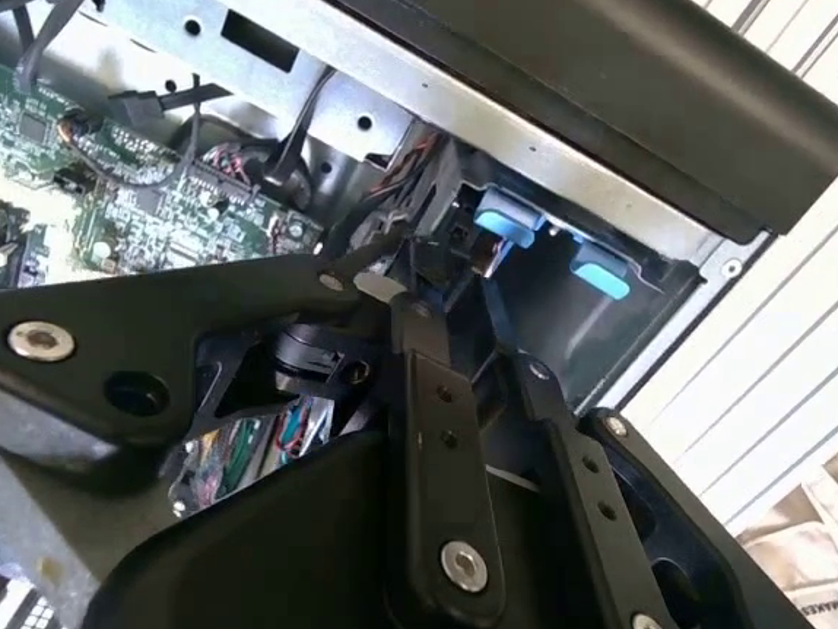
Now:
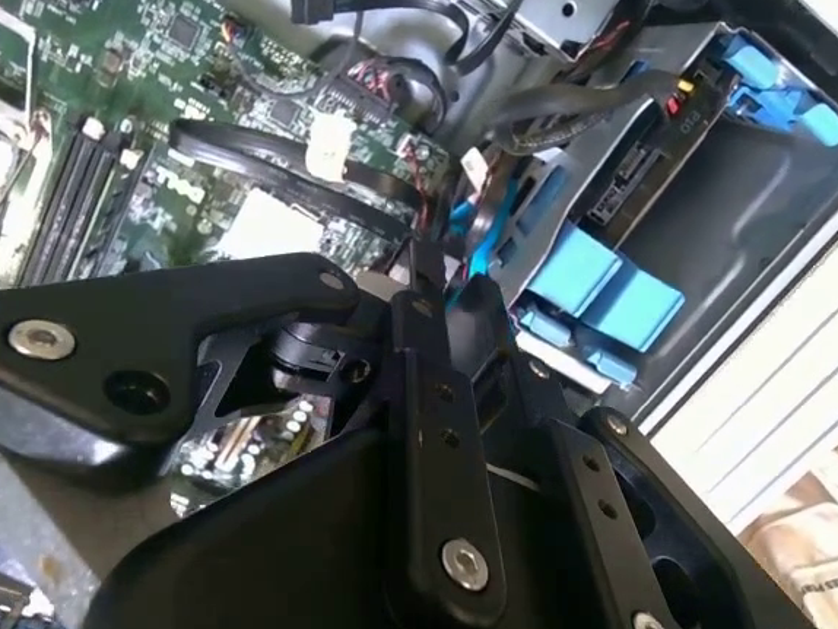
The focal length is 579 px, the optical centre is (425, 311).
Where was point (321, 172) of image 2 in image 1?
hidden
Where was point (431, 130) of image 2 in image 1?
[303, 205]
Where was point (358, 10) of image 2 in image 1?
[193, 103]
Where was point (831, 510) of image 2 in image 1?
[816, 529]
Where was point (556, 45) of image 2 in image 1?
[361, 159]
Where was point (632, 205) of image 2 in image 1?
hidden
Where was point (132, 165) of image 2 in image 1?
[1, 262]
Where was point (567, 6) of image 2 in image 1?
[362, 120]
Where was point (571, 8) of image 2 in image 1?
[368, 120]
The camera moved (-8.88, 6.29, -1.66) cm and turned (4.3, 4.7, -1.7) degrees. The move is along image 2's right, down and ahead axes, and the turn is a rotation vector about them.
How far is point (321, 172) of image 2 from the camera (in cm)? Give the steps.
Same point in image 1: hidden, so can't triangulate
Depth ≈ 19.3 cm
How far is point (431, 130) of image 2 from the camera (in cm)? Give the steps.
Same point in image 1: (303, 205)
Lens distortion: small
With the camera's turn undone = (303, 205) rotated by (-4.3, -4.7, 1.7) degrees = (257, 243)
Disparity in x = 257 − 431 = -174 px
Pixels from centre = 257 − 425 = -168 px
Depth = (focal length × move right − pixels from centre × move ahead) / disparity = (579 × (-8.88) − (-168) × (-1.66)) / (-174) = (-5141.52 − 278.88) / (-174) = -5420.4 / (-174) = 31.2 cm
